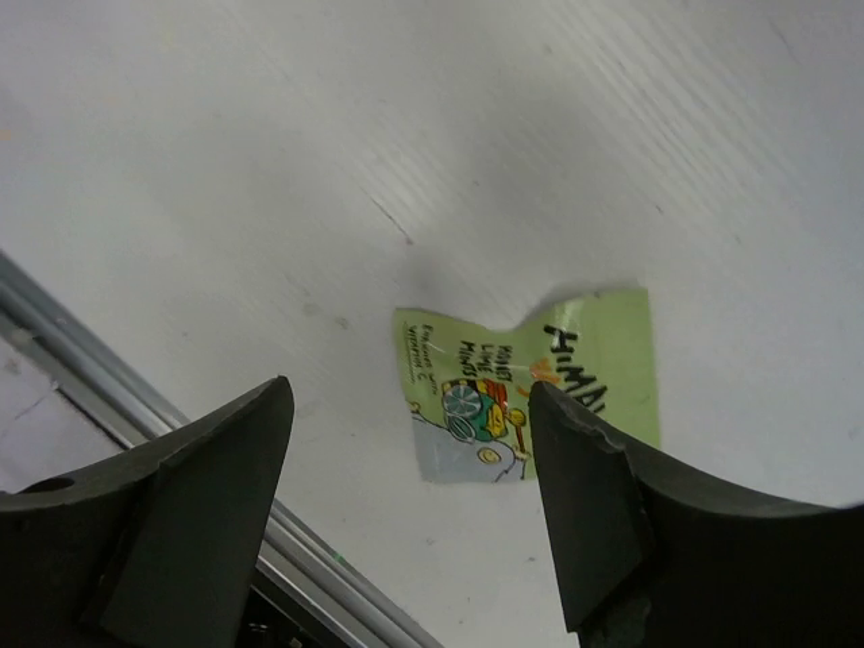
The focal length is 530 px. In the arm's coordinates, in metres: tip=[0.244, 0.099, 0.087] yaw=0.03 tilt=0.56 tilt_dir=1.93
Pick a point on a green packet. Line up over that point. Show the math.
Green packet: at (469, 374)
Going straight down, the gripper lands at: (452, 311)
Error right in the picture ≈ 0.009 m
Error up in the picture ≈ -0.024 m
Picture right, in the arm's axes = (cos(yaw), sin(yaw)) = (cos(0.03), sin(0.03)) = (1.000, 0.030)
Picture up, in the arm's axes = (-sin(yaw), cos(yaw)) = (-0.030, 1.000)
Move = error right × picture right + error up × picture up = 0.009 × (1.000, 0.030) + (-0.024) × (-0.030, 1.000) = (0.010, -0.024) m
Target = tip + move = (0.244, 0.099) + (0.010, -0.024) = (0.254, 0.075) m
Distance to move = √(0.010² + (-0.024)²) = 0.026 m
Lined up to begin with (within 0.02 m)? 0.026 ≥ 0.02, so no
